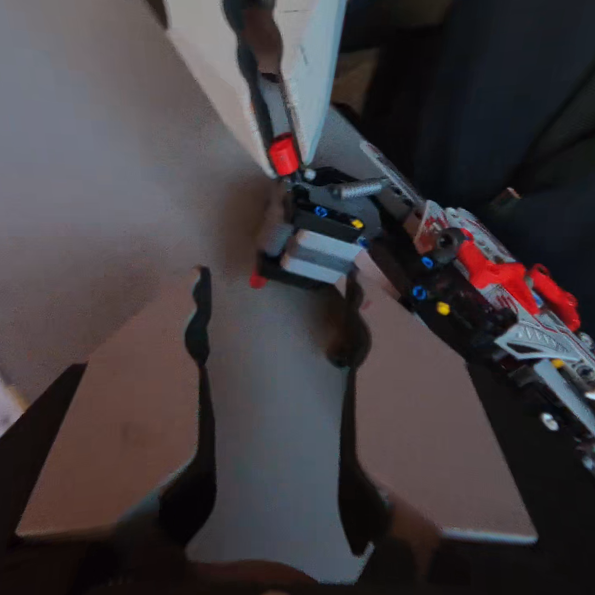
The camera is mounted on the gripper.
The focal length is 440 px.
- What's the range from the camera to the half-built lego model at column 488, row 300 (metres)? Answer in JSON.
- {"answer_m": 0.171}
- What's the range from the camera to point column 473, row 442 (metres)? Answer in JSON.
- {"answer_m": 0.076}
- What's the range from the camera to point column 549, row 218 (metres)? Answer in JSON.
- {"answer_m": 0.246}
